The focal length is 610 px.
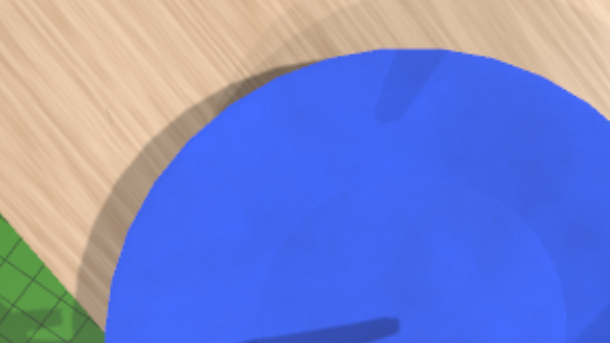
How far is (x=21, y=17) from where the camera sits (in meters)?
0.23

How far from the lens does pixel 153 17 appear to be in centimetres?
21.9

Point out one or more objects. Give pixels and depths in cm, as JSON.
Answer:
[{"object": "plate", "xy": [411, 310], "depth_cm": 21.0}]

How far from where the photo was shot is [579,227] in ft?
0.63

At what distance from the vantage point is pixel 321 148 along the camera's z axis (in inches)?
7.98

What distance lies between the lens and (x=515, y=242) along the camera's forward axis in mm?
202

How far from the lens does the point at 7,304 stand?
238mm
